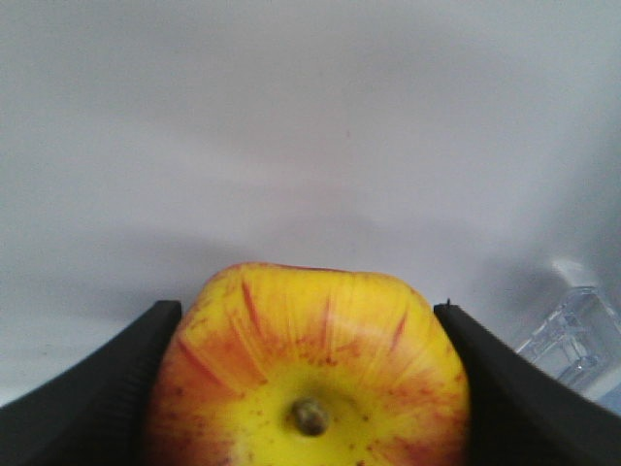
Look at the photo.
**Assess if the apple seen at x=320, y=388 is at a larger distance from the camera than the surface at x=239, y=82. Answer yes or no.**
No

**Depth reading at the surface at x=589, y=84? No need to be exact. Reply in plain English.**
The surface at x=589, y=84 sits about 6 in away.

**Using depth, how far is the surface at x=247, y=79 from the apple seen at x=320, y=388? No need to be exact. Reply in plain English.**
3 in

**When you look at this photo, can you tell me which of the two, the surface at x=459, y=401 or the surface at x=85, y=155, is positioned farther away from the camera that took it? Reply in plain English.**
The surface at x=85, y=155 sits farther back.

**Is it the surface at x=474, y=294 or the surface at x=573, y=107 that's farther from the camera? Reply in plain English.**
Farther: the surface at x=474, y=294

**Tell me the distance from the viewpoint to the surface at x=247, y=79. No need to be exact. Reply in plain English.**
The camera is 5 in from the surface at x=247, y=79.

